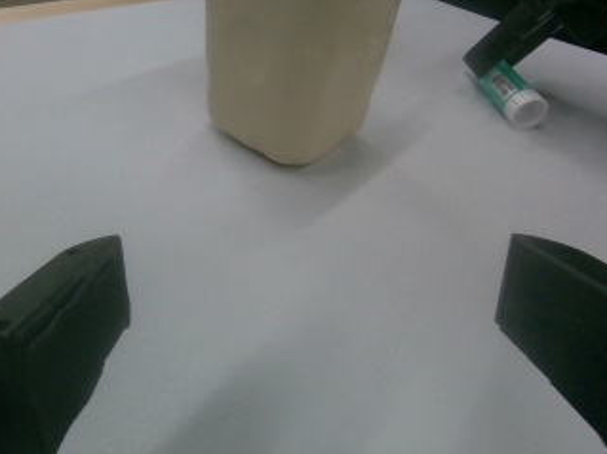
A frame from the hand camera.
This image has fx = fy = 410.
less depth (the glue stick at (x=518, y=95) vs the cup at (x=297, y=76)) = cup
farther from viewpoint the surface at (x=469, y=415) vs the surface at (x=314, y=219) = surface at (x=314, y=219)
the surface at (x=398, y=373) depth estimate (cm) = 16
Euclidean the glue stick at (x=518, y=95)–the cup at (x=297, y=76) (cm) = 20
